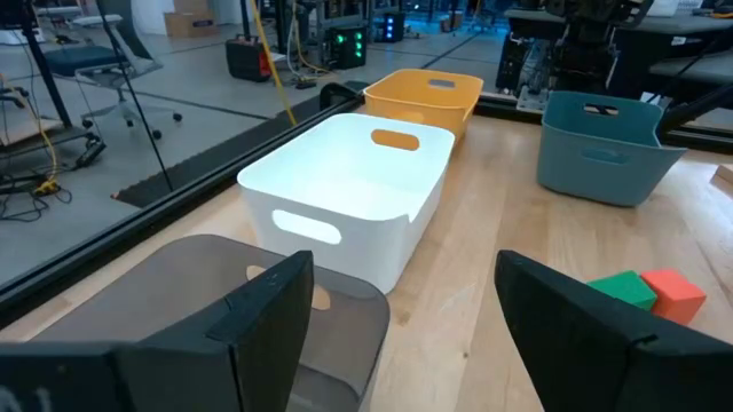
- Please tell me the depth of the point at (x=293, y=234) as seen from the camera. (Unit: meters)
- The camera is 0.277 m from the point at (x=293, y=234).
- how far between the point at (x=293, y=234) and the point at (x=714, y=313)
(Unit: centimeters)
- roughly 33.4 cm
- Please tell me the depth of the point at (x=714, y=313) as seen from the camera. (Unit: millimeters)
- Looks like 289 mm.
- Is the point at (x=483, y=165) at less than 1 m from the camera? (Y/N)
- Y.
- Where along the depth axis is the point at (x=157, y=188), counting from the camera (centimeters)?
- Close to 204.8 cm.
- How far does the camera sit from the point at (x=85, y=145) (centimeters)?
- It's about 242.8 cm away.
